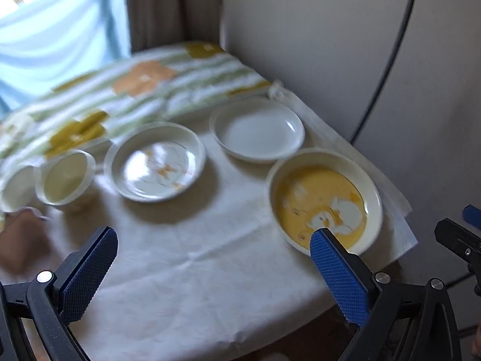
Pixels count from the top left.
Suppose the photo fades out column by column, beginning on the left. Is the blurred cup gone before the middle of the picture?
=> yes
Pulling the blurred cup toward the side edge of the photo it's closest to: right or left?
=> left
